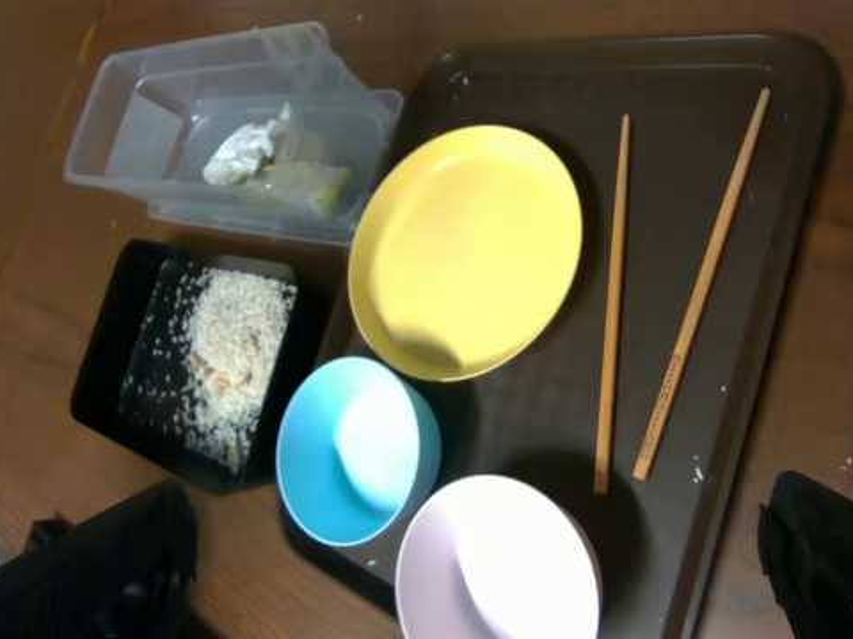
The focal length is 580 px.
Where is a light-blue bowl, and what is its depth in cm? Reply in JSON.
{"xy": [358, 441], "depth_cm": 42.0}
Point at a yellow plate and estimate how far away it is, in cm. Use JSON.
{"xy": [468, 233], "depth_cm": 41.5}
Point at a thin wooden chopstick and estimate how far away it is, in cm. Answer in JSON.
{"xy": [645, 458], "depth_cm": 31.9}
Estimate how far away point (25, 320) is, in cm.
73.4
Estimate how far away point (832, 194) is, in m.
0.31
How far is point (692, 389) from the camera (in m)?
0.32
